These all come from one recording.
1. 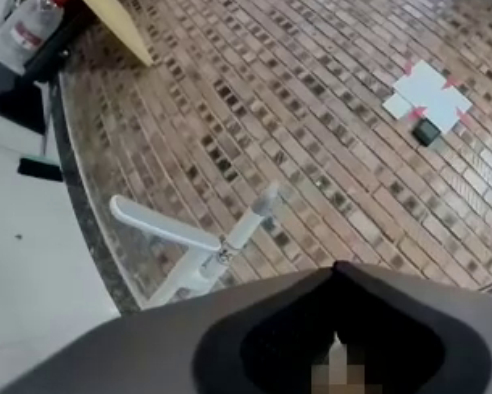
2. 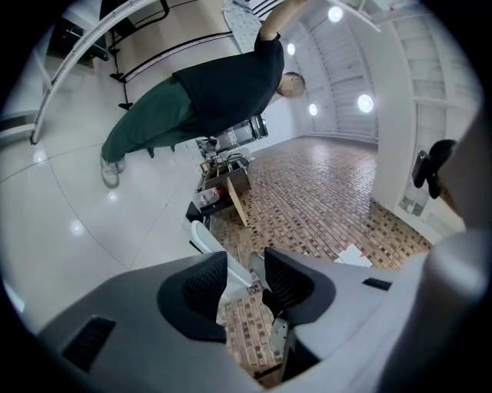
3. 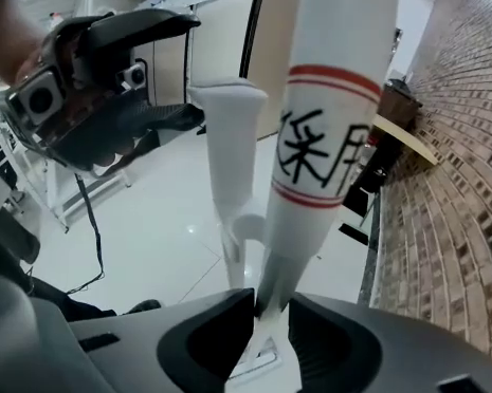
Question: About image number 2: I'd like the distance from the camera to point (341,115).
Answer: It's 3.652 m away.

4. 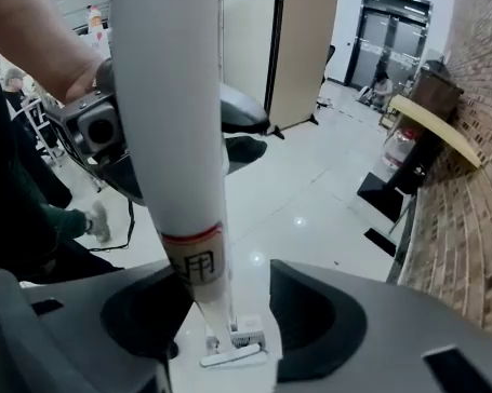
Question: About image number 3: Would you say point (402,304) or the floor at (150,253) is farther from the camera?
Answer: It's the floor at (150,253).

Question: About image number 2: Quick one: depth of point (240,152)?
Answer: I'd estimate 5.323 m.

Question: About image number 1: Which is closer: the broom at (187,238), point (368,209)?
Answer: The nearer one is the broom at (187,238).

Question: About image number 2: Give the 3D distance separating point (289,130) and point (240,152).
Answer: It comes to 2.955 m.

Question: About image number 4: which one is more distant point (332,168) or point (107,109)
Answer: Farther: point (332,168)

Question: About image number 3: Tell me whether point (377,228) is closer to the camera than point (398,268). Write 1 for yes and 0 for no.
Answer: 0

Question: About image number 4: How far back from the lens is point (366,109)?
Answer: That's 2.728 m.

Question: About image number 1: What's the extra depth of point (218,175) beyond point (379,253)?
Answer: Roughly 0.229 m.

